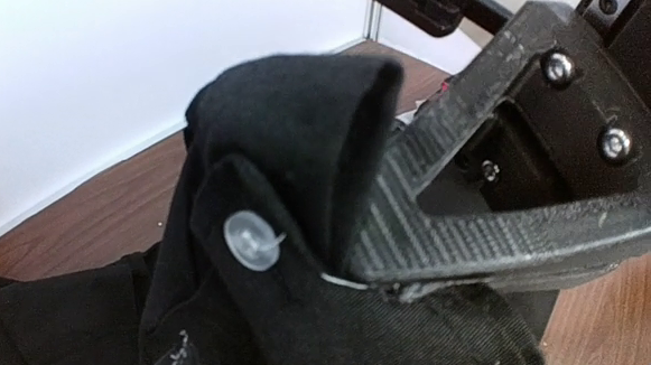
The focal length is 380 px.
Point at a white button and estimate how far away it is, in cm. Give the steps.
Position in the image: (253, 243)
Edges: (226, 220), (276, 260)
Span in the image = √((276 − 226)² + (260 − 220)²) = 64 px
Actual span ≈ 1.1 cm
Depth = focal length × actual span ÷ span in the image = 380 × 1.1 ÷ 64 = 6.5 cm
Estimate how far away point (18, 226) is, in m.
0.387
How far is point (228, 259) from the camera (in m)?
0.068
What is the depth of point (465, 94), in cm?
6.7
